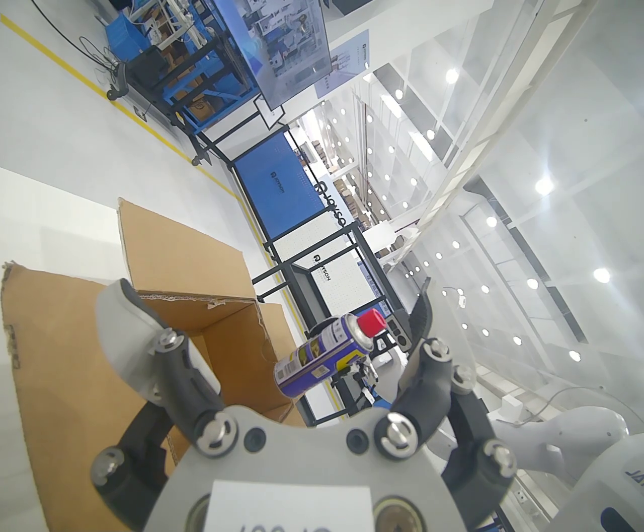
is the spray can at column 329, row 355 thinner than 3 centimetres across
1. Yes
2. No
2
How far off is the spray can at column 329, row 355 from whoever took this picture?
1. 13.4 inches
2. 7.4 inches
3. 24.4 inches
1
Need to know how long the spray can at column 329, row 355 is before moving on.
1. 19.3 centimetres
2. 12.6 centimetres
1
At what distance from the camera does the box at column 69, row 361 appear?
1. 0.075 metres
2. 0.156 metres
2
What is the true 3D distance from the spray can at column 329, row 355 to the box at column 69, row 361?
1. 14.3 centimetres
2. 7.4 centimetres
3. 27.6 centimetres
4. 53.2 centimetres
3
